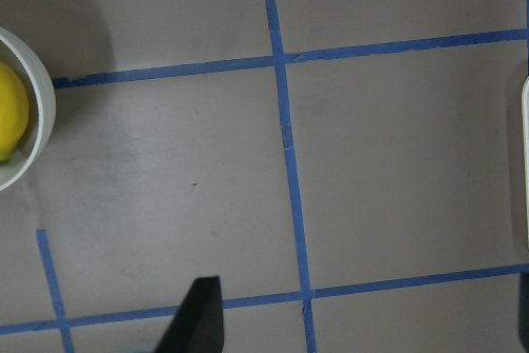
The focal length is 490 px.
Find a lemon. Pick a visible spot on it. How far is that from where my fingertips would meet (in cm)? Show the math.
Where the fingertips would meet: at (368, 288), depth ≈ 16.0 cm
Lemon: at (9, 97), depth ≈ 39.9 cm
Forward = object depth − fingertip depth = 39.9 − 16.0 = 23.9 cm
Right of the fingertips ≈ -27.9 cm
Down from the fingertips ≈ -6.6 cm
Distance = √(forward² + right² + down²) = √(23.9² + (-27.9)² + (-6.6)²) = 37.3 cm
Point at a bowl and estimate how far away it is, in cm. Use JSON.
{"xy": [3, 37], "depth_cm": 36.3}
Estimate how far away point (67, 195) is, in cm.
46.3
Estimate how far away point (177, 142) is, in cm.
45.8
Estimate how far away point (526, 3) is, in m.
0.452
